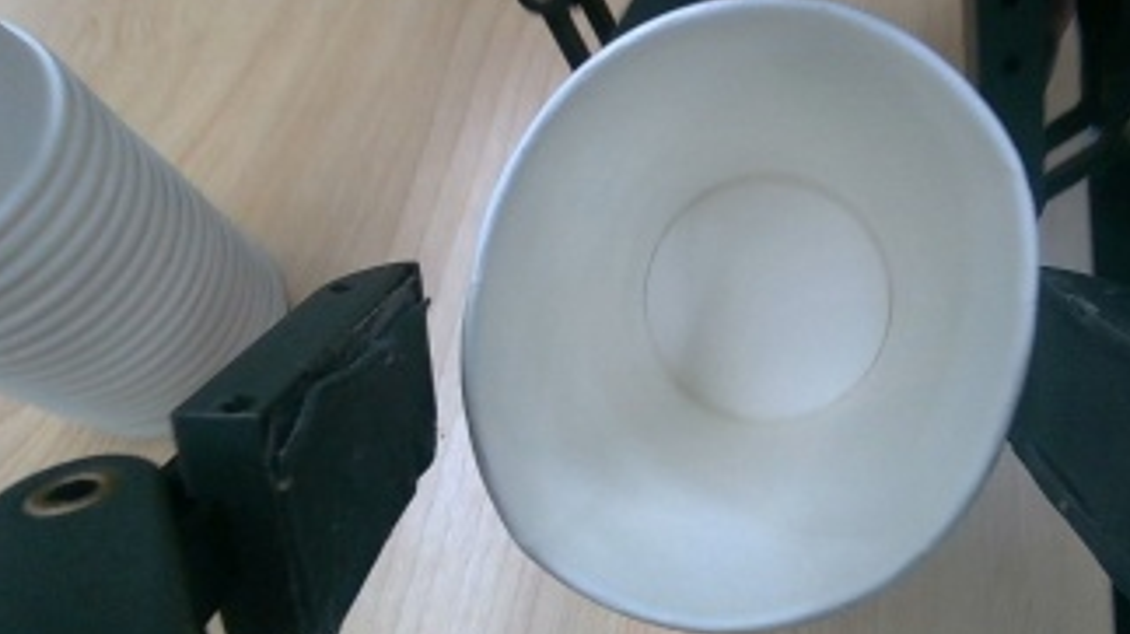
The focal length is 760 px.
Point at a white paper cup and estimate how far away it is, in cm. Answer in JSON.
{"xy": [750, 320], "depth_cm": 11.2}
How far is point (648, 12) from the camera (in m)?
0.13
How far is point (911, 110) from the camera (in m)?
0.09
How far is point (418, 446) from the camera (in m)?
0.10
